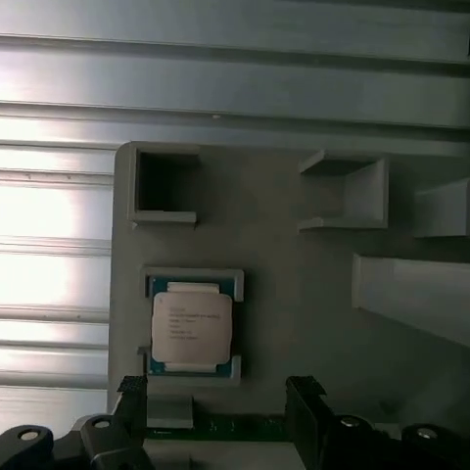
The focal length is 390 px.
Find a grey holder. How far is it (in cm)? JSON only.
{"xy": [363, 175], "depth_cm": 20.3}
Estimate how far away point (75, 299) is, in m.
0.229
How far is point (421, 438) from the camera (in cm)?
9.7
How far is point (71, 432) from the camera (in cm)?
10.6
